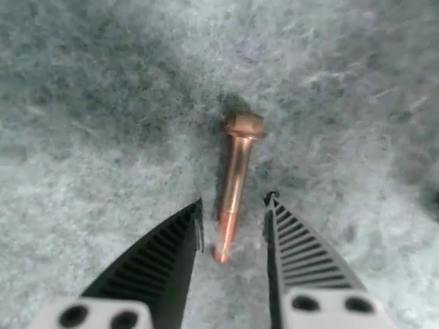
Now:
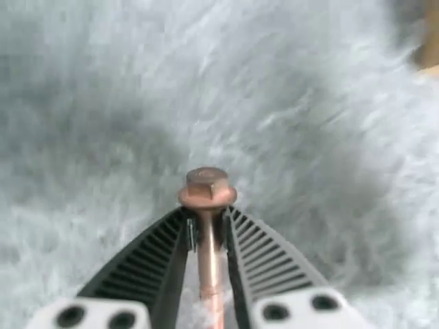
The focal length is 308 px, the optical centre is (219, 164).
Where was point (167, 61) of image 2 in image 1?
out of view
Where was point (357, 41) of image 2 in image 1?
out of view
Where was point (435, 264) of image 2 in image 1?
out of view
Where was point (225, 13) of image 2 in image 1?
out of view
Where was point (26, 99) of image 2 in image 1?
out of view
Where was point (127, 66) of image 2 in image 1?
out of view
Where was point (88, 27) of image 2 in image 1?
out of view
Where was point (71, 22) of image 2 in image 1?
out of view
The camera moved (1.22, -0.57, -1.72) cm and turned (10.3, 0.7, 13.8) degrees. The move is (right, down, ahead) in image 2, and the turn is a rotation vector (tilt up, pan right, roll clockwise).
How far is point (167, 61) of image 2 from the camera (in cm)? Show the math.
Match in image 1: out of view, so can't triangulate
Depth by eye ~ 16.0 cm
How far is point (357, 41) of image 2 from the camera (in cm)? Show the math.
Match in image 1: out of view, so can't triangulate
Depth by eye ~ 18.5 cm
